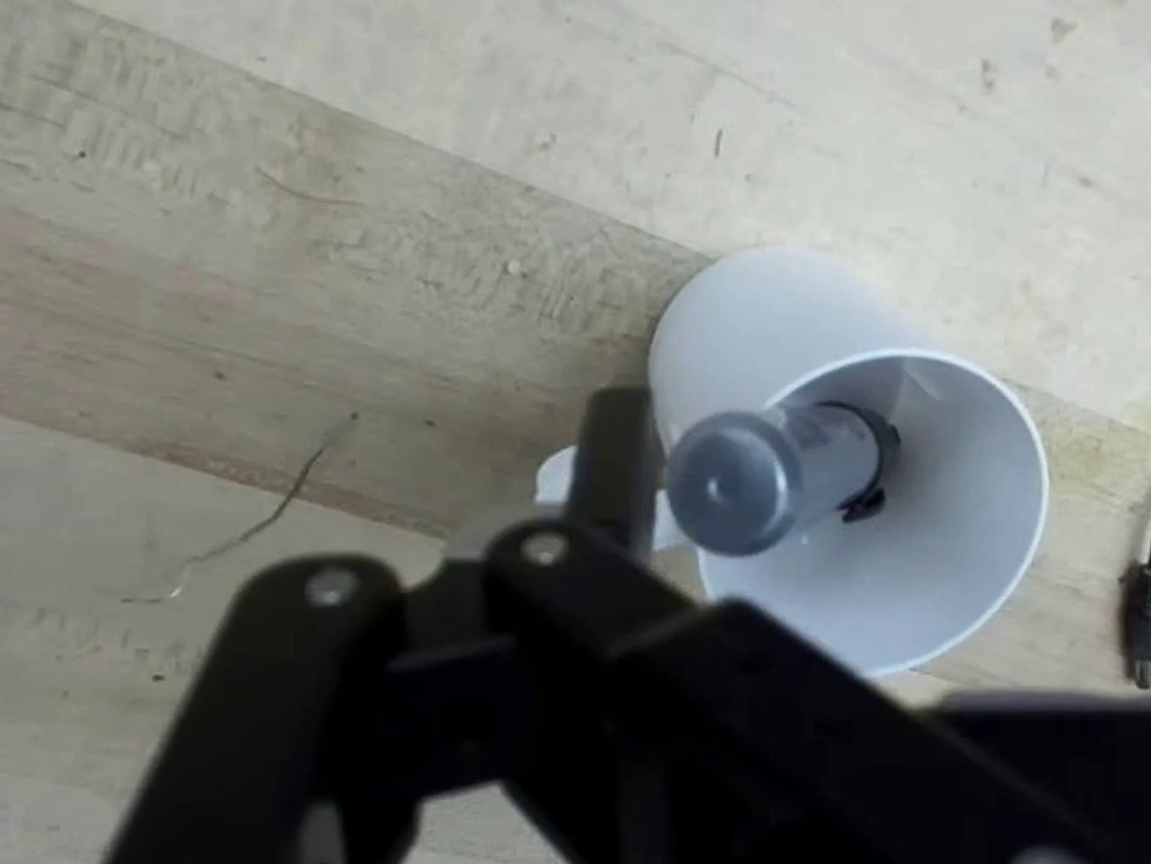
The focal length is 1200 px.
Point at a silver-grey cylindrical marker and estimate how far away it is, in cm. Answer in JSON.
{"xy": [774, 466], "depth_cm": 16.6}
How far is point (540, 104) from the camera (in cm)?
27.3
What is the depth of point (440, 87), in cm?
26.7
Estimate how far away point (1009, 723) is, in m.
0.094
